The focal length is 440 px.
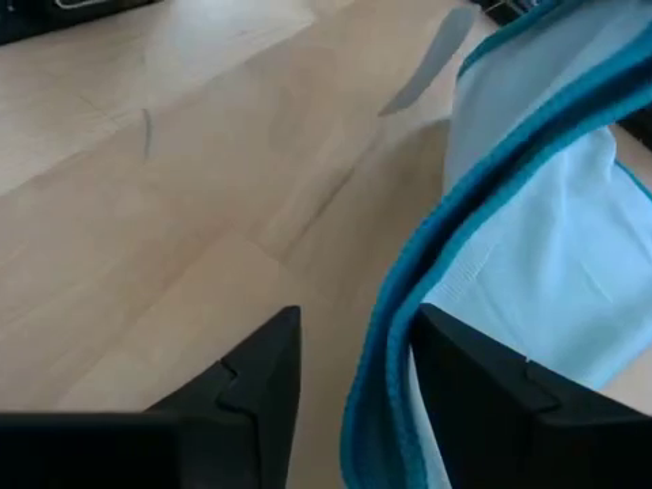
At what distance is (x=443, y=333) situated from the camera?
87 mm

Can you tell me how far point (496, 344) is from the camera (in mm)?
82

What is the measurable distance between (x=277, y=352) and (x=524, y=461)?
4.1cm

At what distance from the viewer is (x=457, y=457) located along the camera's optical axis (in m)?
0.08

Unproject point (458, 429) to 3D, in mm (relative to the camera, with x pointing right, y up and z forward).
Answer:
(24, -34, 80)

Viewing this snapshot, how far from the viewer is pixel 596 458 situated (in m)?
0.05

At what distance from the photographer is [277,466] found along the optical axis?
0.07 meters

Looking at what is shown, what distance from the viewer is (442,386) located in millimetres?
87

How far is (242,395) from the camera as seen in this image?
62 mm

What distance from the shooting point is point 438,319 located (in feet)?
0.31

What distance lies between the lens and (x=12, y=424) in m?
0.03

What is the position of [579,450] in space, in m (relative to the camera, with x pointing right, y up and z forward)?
(0.028, -0.023, 0.050)

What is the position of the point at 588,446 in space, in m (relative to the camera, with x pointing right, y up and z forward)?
(0.029, -0.022, 0.048)
